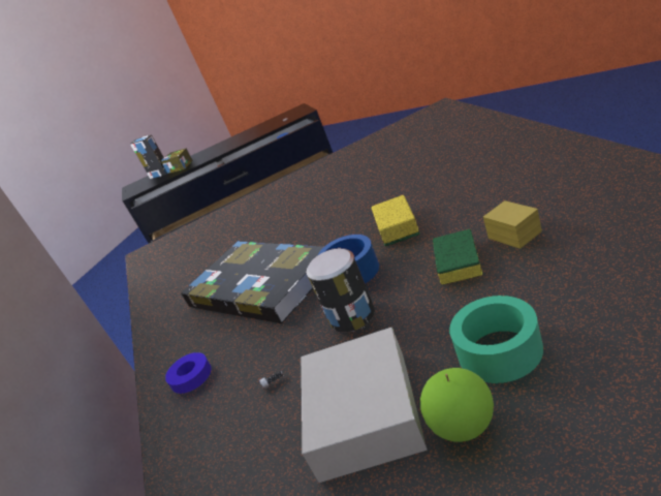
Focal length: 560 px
Camera-to-surface at (272, 246) range? -> From where the picture was taken, the surface at (272, 246) is about 110.3 cm away.
Pick the nearer of the box at (357, 406) and the sponge at (395, 220). -> Of the sponge at (395, 220) and the box at (357, 406), the one nearer the lens is the box.
Give me the range from the camera to the surface at (319, 438). -> The camera is separated from the surface at (319, 438) by 62.5 cm.
depth from camera for the block at (512, 223) -> The block at (512, 223) is at a depth of 86.0 cm.
in the picture how much farther away the surface at (389, 174) is than the surface at (319, 339) -> Taking the surface at (319, 339) as the reference, the surface at (389, 174) is farther away by 41.4 cm.
Estimate how far from the lens the surface at (366, 276) is. -> The camera is separated from the surface at (366, 276) by 94.0 cm.
Which is nearest the camera out of the surface at (401, 440) and the surface at (308, 257)? -> Of the surface at (401, 440) and the surface at (308, 257), the lower depth value goes to the surface at (401, 440).
